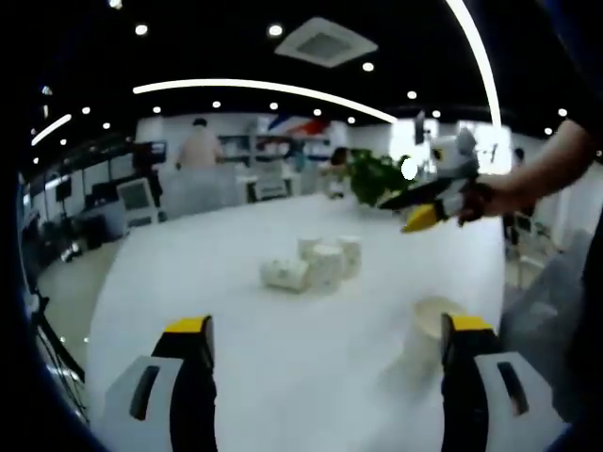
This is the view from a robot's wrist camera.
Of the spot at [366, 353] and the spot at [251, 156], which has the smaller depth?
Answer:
The spot at [366, 353]
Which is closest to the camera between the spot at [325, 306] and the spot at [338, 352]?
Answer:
The spot at [338, 352]
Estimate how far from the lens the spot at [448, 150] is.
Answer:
9.3in
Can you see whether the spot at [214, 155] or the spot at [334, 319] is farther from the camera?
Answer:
The spot at [214, 155]
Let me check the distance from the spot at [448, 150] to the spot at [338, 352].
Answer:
13.0in
